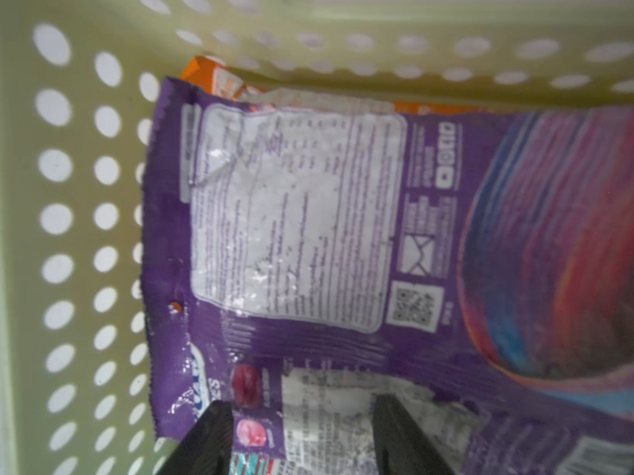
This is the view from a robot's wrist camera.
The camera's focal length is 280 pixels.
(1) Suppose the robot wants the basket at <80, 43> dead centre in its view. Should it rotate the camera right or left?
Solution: left
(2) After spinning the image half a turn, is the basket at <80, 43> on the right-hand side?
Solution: yes
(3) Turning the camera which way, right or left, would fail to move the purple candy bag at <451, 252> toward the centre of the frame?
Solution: left
